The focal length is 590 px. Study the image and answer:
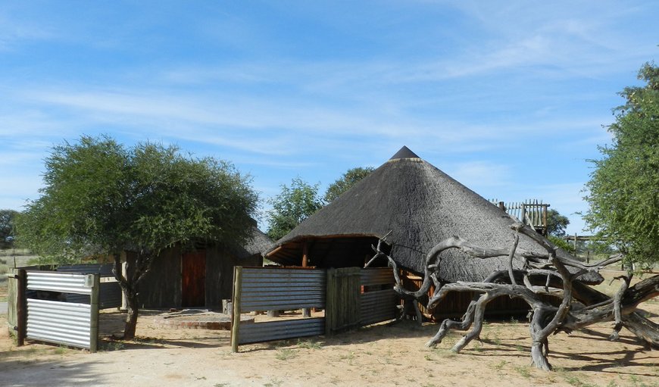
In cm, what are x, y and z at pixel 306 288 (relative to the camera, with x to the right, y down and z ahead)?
(-54, 219, 1366)

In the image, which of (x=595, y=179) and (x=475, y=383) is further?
(x=595, y=179)

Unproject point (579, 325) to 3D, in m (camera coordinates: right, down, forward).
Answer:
(4.77, 2.52, 11.27)

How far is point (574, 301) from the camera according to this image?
38.8 feet

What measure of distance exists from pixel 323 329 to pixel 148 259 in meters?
4.81

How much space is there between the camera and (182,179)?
14828mm

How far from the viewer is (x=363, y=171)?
52656 mm

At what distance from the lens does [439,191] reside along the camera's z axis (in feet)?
64.1

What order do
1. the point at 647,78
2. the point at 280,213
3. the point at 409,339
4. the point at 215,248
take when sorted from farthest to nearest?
the point at 280,213 → the point at 647,78 → the point at 215,248 → the point at 409,339

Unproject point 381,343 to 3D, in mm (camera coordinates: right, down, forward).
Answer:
(1188, 3433, 13492)

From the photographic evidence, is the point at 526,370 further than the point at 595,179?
No

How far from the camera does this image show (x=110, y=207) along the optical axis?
46.5 feet

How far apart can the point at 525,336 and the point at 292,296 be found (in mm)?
5916

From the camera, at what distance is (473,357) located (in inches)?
465

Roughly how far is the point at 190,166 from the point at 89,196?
2626mm

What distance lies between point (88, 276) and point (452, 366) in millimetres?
7277

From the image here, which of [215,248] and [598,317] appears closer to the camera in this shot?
[598,317]

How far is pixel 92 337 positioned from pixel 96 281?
1147 mm

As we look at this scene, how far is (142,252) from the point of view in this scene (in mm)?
14672

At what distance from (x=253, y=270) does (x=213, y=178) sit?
14.0ft

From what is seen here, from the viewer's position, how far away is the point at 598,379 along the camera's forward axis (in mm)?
10094

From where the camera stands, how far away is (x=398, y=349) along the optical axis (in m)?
12.7

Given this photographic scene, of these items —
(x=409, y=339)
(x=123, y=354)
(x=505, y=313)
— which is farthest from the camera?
(x=505, y=313)
